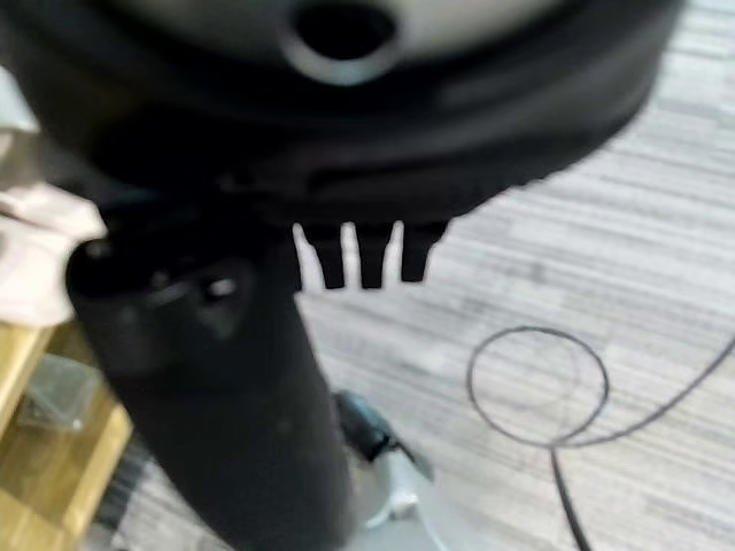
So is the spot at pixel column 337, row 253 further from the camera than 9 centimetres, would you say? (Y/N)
Y
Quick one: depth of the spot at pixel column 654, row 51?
About 4.8 centimetres
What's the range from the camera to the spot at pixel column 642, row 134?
About 56.5 centimetres
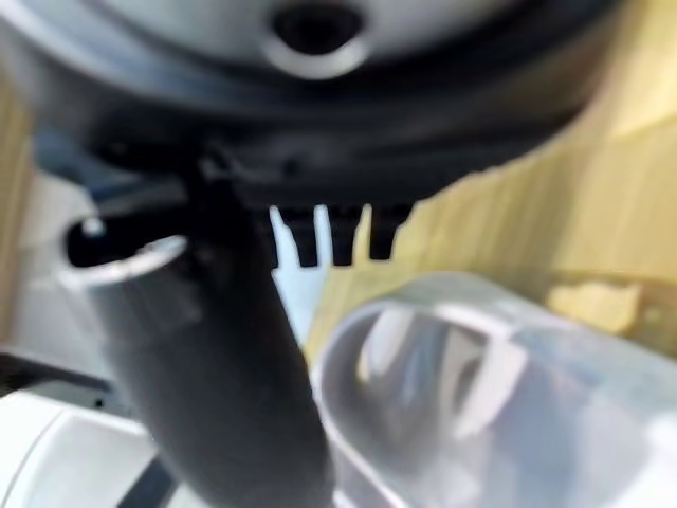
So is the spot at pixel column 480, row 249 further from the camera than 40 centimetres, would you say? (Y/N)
N
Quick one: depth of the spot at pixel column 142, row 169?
About 5.3 centimetres
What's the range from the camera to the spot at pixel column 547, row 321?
About 11.7 centimetres
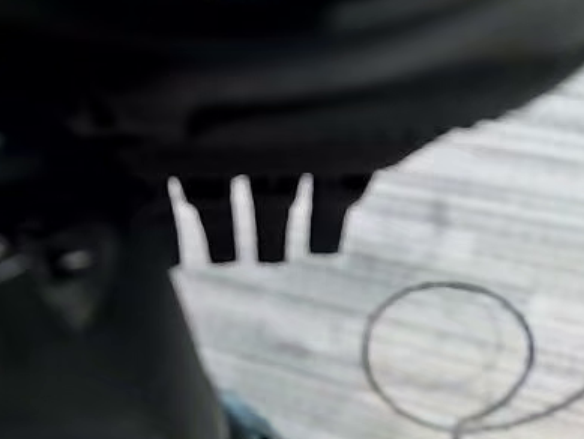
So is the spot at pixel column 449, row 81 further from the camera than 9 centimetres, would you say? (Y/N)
N
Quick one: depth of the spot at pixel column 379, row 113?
About 6.4 centimetres
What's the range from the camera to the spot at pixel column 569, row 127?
About 58.7 centimetres
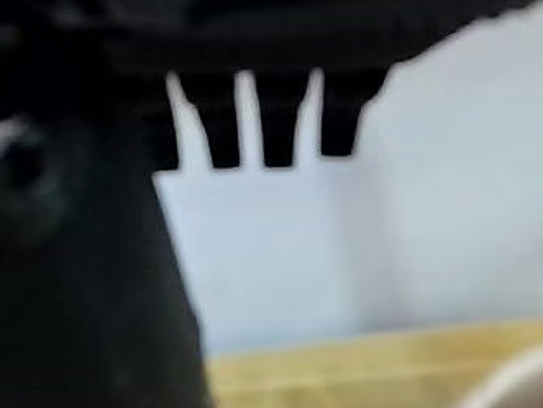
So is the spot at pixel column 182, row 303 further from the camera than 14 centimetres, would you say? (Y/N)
N
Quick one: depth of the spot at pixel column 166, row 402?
About 7.4 centimetres
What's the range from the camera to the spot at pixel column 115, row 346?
About 6.5 centimetres
